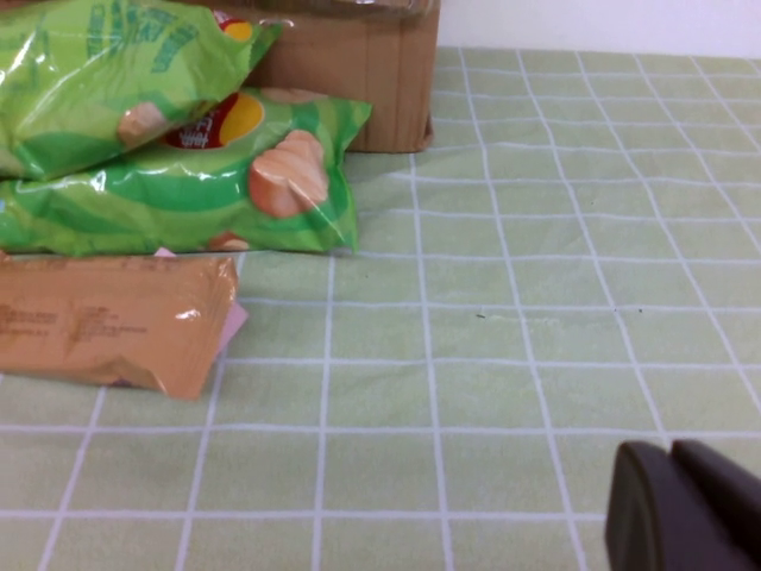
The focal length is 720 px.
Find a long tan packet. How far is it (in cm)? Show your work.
Position in the image: (136, 321)
Endpoints: (118, 257), (118, 383)
Size in pixels = 383 − 257 = 126 px
True size ≈ 5.5 cm
Distance = focal length × true size / size in pixels = 720 × 5.5 / 126 = 31.4 cm
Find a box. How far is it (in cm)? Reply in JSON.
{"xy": [376, 60], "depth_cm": 42.6}
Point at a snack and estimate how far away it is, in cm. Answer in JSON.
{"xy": [101, 76], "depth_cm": 33.0}
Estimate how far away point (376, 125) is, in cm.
45.9
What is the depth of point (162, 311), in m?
0.287
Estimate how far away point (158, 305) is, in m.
0.288
